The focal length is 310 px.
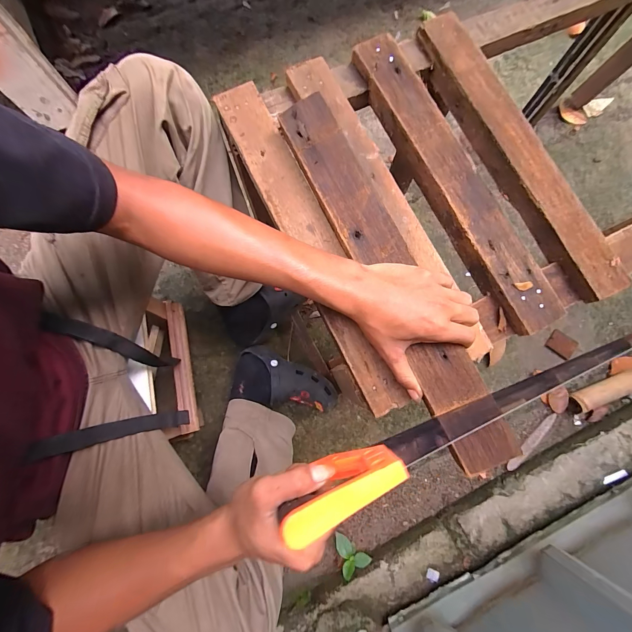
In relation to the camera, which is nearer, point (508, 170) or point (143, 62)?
point (143, 62)

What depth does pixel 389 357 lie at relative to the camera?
317 mm

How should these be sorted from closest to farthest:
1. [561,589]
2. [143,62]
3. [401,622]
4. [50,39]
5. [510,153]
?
[143,62]
[510,153]
[561,589]
[401,622]
[50,39]

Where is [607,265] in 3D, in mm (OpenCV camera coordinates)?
(370, -64, 390)

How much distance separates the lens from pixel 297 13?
99.1 cm

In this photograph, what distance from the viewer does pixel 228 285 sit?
567 mm

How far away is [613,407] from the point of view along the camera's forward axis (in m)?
0.78

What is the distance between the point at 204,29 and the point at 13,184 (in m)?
1.14

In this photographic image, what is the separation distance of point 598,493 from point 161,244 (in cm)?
94.9

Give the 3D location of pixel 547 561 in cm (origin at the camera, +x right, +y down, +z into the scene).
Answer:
(40.3, 42.7, 53.5)

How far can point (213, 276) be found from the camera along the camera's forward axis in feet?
1.81

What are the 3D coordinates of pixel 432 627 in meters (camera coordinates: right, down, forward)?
(0.201, 0.538, 0.531)

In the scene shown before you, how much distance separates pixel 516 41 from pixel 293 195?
0.47m

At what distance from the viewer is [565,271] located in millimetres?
407

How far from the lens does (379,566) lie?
2.130 feet

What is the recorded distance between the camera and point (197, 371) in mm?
775

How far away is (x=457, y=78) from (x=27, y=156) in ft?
1.69

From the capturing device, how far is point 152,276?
47.1 cm

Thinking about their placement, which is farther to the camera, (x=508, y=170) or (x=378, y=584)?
(x=378, y=584)

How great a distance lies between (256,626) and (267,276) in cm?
46.2

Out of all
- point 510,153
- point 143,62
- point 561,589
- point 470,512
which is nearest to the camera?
point 143,62

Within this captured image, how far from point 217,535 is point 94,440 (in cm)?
25.9
